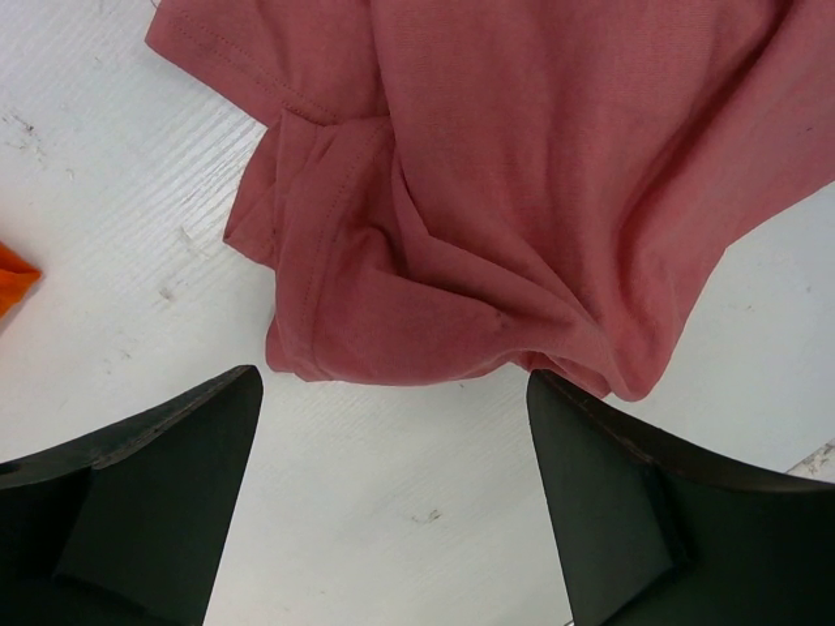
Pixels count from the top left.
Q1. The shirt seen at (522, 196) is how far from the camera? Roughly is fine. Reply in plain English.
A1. In this image, the depth of the shirt seen at (522, 196) is roughly 203 mm.

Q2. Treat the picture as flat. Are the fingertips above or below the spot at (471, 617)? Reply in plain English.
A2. In the picture, the fingertips are above the spot at (471, 617).

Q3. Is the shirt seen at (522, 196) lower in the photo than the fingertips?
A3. No.

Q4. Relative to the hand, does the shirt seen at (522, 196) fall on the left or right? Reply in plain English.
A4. For alignment with the shirt seen at (522, 196), the direction of travel is right.

